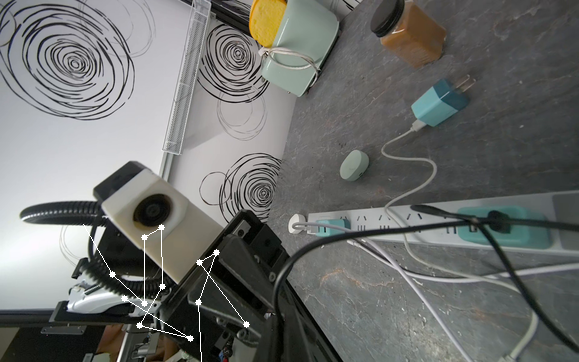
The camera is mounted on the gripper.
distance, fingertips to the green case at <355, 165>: 33.7 centimeters
